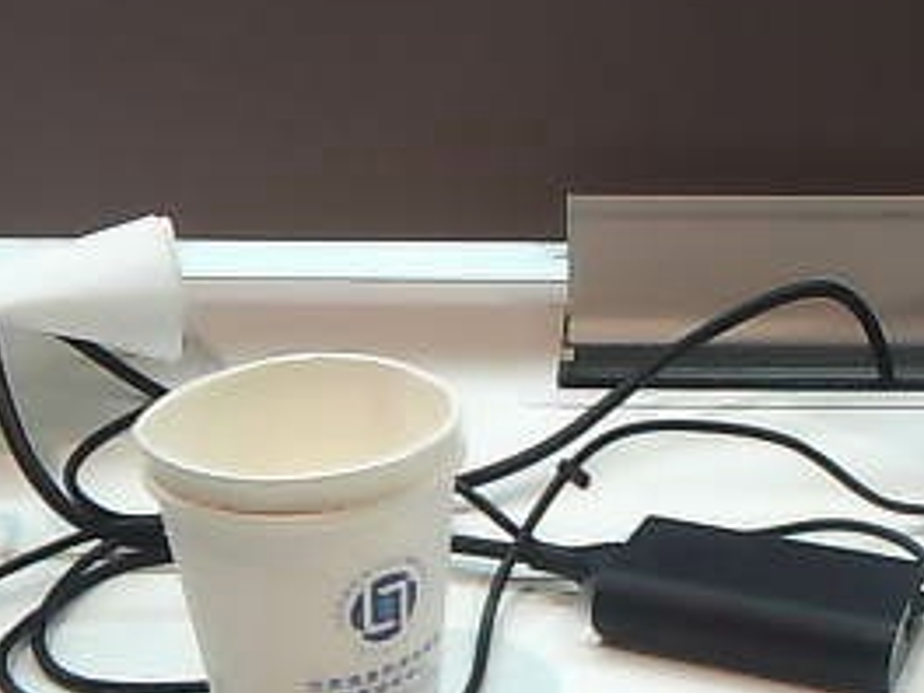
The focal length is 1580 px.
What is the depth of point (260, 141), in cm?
72.2
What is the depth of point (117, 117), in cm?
71.7
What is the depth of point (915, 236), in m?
0.702
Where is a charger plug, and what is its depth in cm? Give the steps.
Position in the image: (754, 603)
Edge pixels: (597, 571), (906, 632)
Span in the image = √((906 - 597)² + (632 - 571)²) = 315 px
True span ≈ 9.0 cm
Depth = focal length × true span / span in the image = 1580 × 9.0 / 315 = 45.1 cm
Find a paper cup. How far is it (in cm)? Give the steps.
Position in the image: (288, 449)
Edge pixels: (185, 600), (451, 524)
Span in the image = √((451 - 185)² + (600 - 524)²) = 277 px
True span ≈ 6.4 cm
Depth = focal length × true span / span in the image = 1580 × 6.4 / 277 = 36.5 cm
